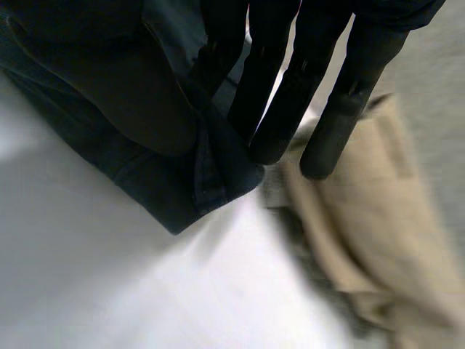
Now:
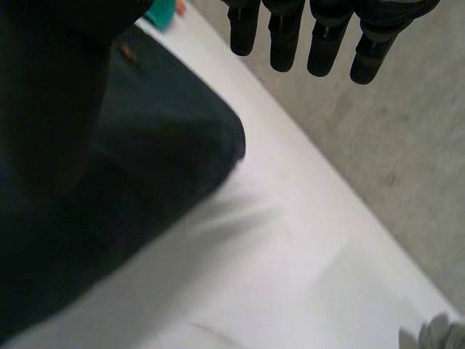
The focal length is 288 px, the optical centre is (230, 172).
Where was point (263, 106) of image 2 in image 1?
out of view
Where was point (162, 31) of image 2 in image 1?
out of view
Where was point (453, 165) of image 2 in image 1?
out of view
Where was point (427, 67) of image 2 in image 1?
out of view
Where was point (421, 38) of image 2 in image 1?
out of view
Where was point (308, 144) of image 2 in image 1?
out of view
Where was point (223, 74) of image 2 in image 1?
out of view
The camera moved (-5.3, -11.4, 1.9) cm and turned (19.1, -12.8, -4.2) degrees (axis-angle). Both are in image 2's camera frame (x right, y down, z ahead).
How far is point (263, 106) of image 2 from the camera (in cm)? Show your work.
Same point in image 1: out of view, so can't triangulate
Estimated depth ≈ 59.9 cm
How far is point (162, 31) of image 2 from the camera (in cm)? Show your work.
Same point in image 1: out of view, so can't triangulate
Estimated depth ≈ 50.1 cm
